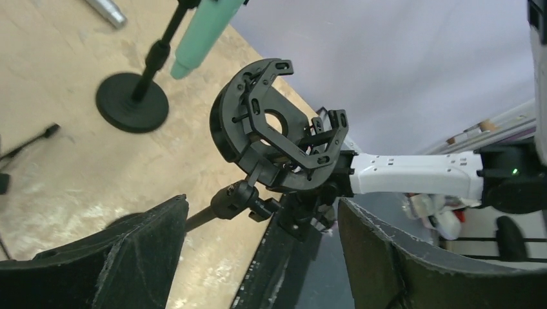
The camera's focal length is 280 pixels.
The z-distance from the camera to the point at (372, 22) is 60.6 cm.
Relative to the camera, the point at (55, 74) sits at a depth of 40.0 cm.
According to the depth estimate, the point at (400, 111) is 72.1 cm from the camera.
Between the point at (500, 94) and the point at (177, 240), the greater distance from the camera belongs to the point at (500, 94).
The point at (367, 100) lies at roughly 73.4 cm from the camera.
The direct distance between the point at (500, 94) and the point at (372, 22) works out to 34.1 cm.
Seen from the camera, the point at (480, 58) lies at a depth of 59.1 cm.
